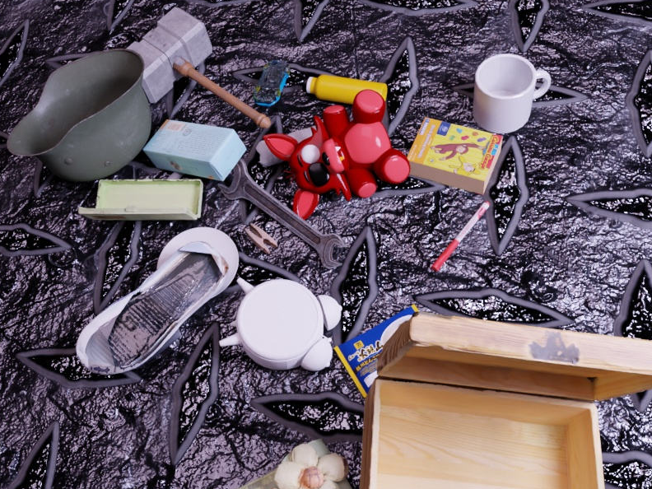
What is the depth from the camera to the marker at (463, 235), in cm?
115.1
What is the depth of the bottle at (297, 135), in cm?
127.3
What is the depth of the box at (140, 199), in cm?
125.5
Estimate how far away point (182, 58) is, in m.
1.312
